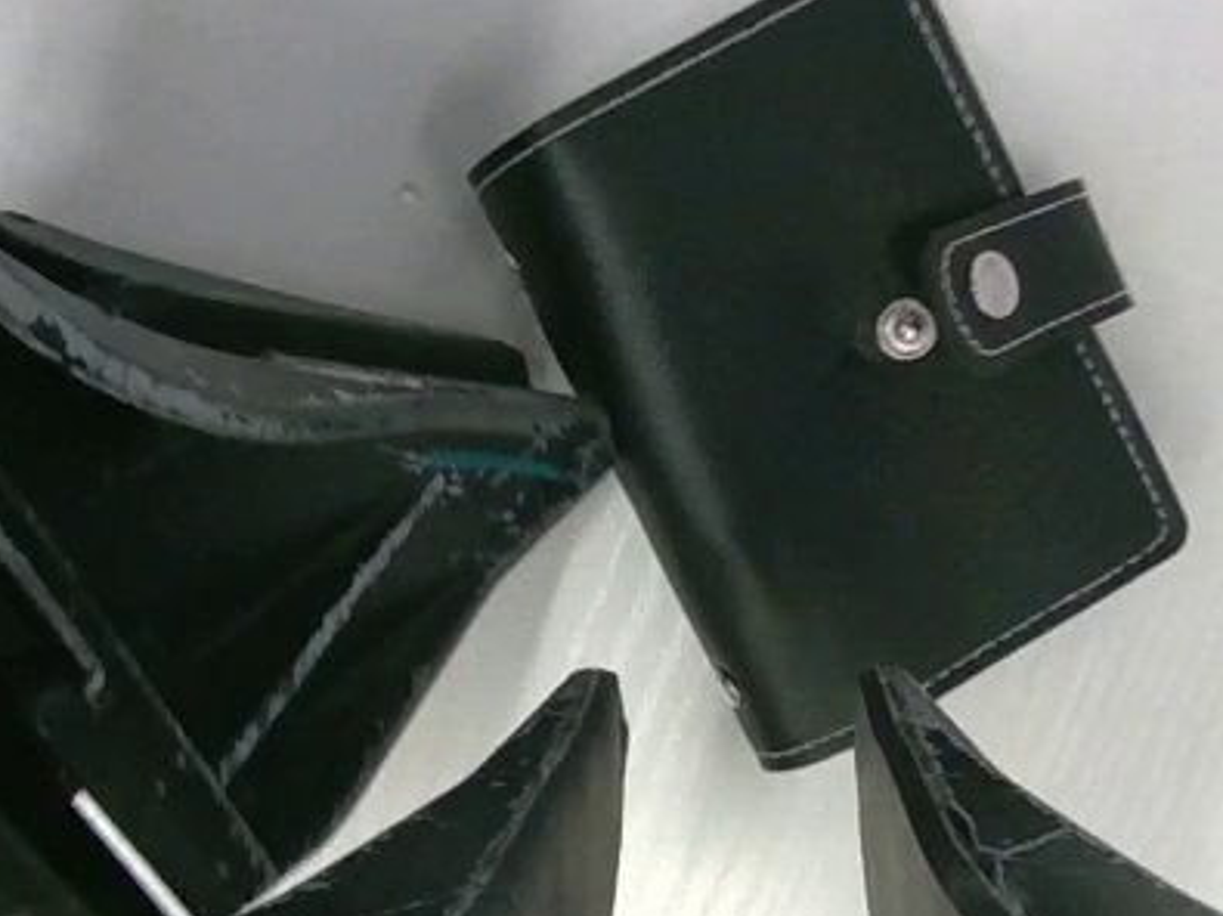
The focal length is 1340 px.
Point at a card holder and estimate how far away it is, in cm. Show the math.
Pixel: (825, 307)
Opposite edges: (701, 36), (1009, 647)
Span in pixels = sqrt((1009 - 701)^2 + (647 - 36)^2) = 684 px
True span ≈ 10.2 cm
Depth = focal length * true span / span in pixels = 1340 * 10.2 / 684 = 20.0 cm
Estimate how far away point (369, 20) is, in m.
0.203
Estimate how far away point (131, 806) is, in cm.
13.2
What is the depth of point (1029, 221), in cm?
19.5
